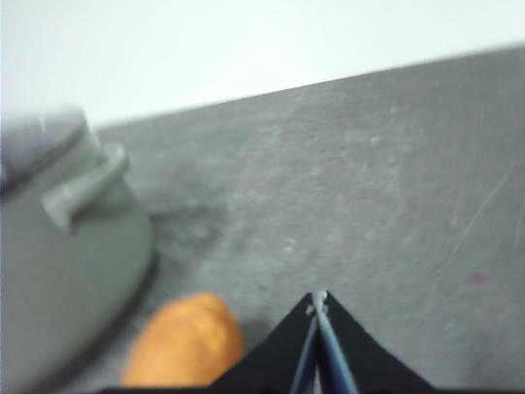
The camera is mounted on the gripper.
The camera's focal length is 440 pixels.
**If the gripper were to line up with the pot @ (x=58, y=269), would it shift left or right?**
left

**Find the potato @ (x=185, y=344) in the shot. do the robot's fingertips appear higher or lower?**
higher

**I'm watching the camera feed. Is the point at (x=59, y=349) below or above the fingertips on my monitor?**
below

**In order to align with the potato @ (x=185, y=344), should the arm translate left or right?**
left

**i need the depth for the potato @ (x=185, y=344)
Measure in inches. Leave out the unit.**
8.9

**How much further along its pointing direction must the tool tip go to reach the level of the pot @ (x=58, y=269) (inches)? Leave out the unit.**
5.7

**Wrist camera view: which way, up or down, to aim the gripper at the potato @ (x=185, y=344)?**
down

